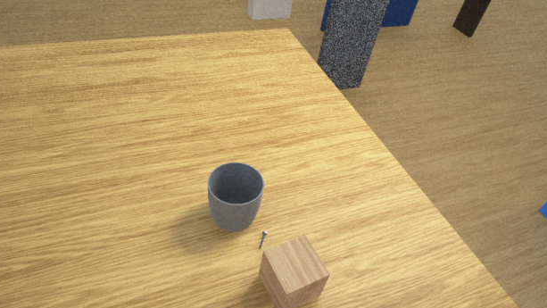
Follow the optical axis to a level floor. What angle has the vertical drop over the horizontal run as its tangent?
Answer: 44 deg.
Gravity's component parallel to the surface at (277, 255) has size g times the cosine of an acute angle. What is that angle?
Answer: 90 deg.
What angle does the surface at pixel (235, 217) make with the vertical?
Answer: 3 deg.
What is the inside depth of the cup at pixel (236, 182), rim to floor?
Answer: 66 millimetres.
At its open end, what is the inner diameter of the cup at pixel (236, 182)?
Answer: 68 millimetres.
